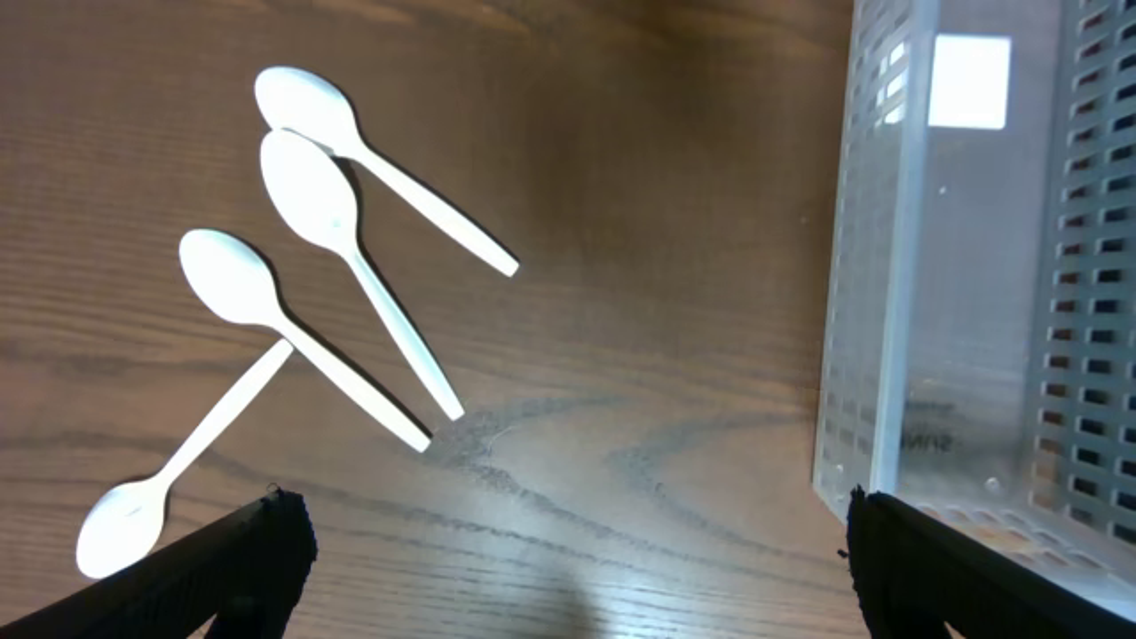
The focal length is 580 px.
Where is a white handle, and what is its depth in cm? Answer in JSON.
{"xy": [409, 339], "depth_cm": 29.6}
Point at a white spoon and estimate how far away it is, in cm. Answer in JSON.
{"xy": [309, 187], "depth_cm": 28.8}
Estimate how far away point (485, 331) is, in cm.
29.6
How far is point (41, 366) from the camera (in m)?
0.30
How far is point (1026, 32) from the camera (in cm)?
28.5
